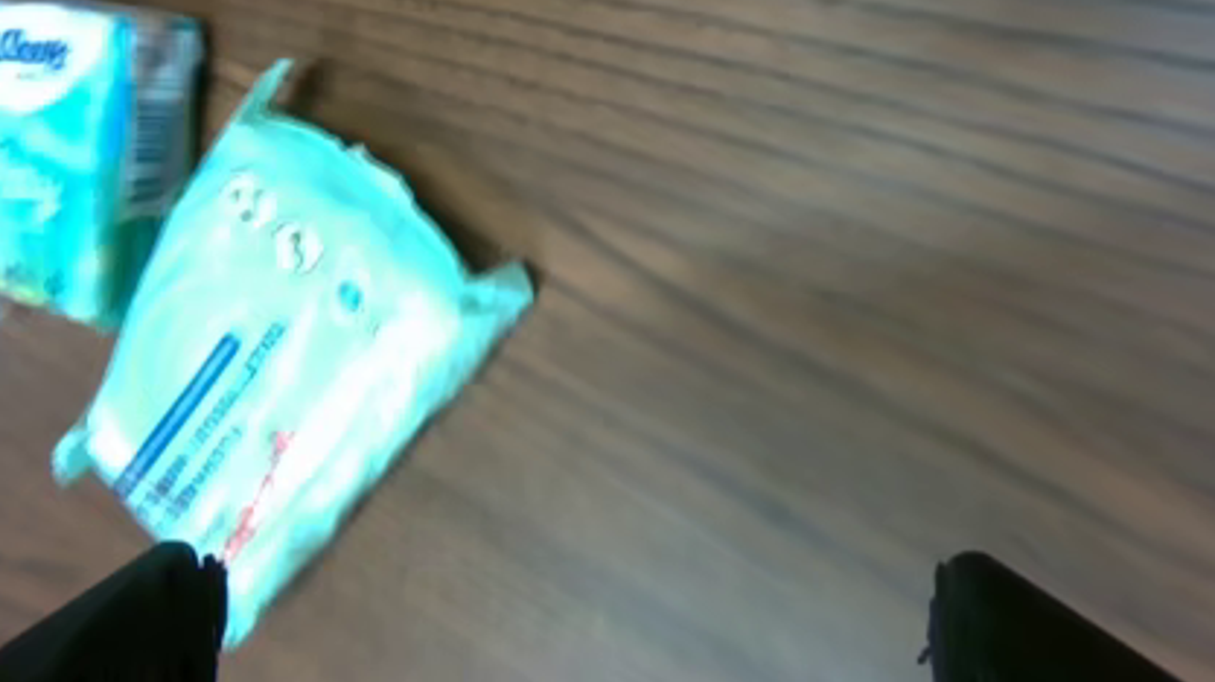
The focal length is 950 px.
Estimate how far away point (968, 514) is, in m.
0.178
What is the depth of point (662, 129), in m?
0.191
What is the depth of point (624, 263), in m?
0.198
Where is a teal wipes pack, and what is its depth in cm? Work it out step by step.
Position in the image: (316, 324)
Opposite edges: (152, 263), (386, 465)
Apparent span = sqrt((386 - 152)**2 + (465 - 263)**2) = 309 px
Real span ~ 7.1 cm
Distance from the camera = focal length * real span / apparent span = 950 * 7.1 / 309 = 21.8 cm
